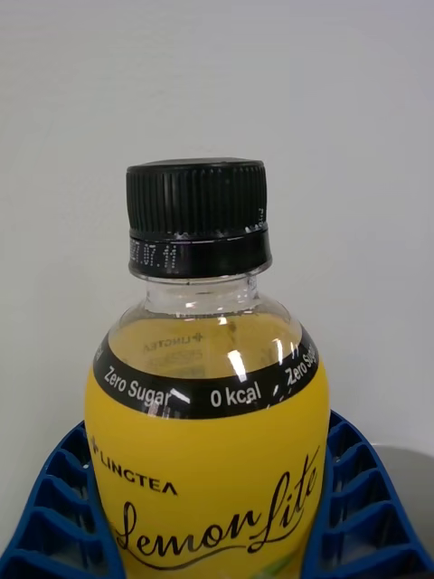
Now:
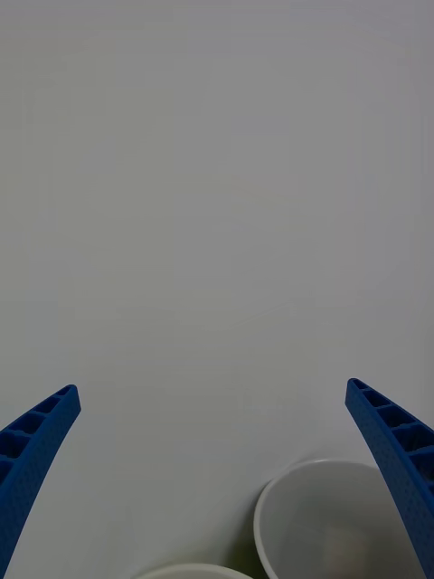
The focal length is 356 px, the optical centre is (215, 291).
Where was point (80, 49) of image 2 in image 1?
out of view
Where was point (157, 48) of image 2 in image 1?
out of view
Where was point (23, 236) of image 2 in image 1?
out of view
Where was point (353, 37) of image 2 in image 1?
out of view
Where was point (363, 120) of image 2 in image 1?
out of view
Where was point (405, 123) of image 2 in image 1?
out of view
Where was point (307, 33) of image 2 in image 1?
out of view
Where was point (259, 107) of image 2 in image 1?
out of view
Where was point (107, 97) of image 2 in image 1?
out of view
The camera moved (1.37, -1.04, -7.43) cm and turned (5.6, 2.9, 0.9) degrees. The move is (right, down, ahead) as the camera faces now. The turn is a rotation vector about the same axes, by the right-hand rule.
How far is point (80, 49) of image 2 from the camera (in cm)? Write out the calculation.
Same point in image 1: out of view, so can't triangulate
Estimated depth ≈ 24.9 cm
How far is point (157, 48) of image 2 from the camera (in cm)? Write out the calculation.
Same point in image 1: out of view, so can't triangulate
Estimated depth ≈ 28.5 cm
